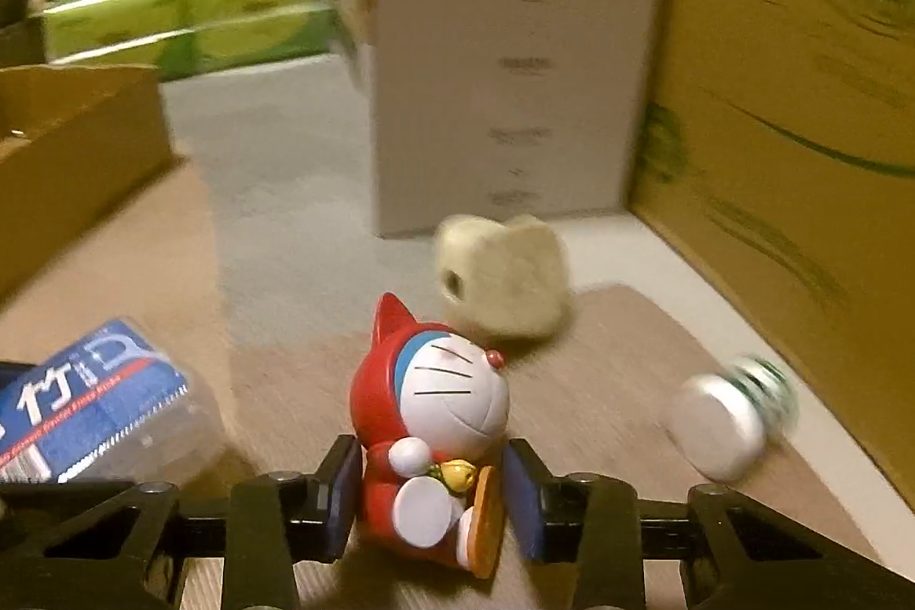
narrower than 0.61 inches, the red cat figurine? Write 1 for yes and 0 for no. 0
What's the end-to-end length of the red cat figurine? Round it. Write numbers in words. two inches
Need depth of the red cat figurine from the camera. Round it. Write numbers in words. five inches
